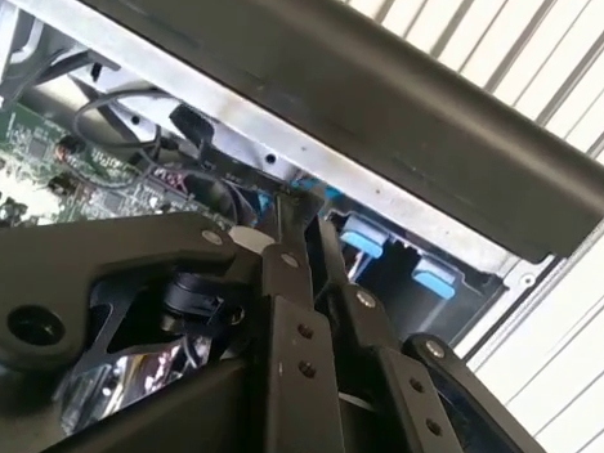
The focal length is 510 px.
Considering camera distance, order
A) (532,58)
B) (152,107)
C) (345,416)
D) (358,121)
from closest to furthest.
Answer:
(345,416)
(358,121)
(152,107)
(532,58)

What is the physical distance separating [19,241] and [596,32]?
1.060 ft

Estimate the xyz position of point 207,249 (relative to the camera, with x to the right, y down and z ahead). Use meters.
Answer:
(-0.021, 0.005, 0.114)

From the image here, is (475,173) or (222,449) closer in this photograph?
(222,449)

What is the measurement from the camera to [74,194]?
344 mm

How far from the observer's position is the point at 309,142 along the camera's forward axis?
0.542ft

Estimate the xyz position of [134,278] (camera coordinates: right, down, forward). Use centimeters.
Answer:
(-3.2, 1.0, 9.7)

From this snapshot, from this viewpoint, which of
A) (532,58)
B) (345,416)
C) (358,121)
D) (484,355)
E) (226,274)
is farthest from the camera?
(484,355)

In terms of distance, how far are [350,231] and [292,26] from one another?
7.1 centimetres

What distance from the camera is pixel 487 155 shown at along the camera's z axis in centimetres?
16.2

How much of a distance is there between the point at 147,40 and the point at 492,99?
0.109 metres

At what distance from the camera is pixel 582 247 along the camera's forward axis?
0.348 meters

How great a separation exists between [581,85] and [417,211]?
0.668 ft

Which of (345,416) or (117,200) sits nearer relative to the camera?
(345,416)

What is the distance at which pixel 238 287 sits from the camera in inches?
4.68

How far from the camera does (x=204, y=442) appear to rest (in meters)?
0.071

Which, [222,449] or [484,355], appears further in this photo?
[484,355]

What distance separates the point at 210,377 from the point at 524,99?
295 mm

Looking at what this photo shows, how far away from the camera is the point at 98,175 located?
13.28 inches

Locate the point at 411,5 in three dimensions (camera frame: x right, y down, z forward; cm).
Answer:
(6.4, -12.9, 30.5)

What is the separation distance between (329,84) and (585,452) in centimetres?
41.2

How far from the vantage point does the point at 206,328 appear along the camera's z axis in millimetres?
112

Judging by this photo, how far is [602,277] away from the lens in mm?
354
